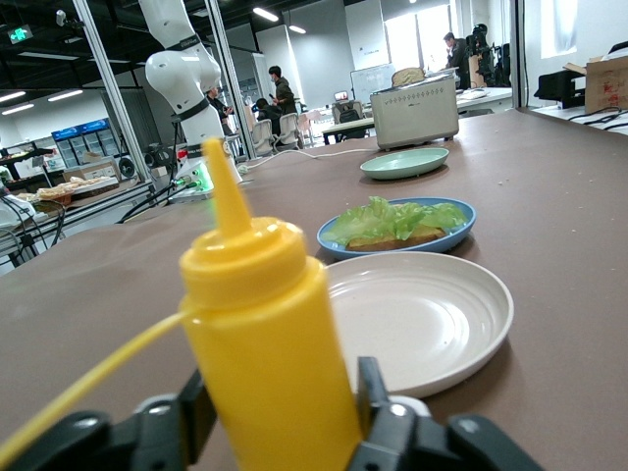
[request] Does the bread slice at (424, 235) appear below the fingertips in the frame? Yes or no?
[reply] No
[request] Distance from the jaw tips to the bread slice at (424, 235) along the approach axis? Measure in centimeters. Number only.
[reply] 27.1
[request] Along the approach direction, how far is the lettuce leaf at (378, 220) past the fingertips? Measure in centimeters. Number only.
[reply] 30.6
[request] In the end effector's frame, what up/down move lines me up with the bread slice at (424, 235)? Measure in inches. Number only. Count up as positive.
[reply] 1.2
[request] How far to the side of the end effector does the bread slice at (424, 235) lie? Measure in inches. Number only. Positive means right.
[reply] 5.3
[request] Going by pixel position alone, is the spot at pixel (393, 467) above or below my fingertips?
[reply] Below
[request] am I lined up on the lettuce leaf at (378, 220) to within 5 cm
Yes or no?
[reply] No
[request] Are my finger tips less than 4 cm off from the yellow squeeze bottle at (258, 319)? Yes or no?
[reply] No
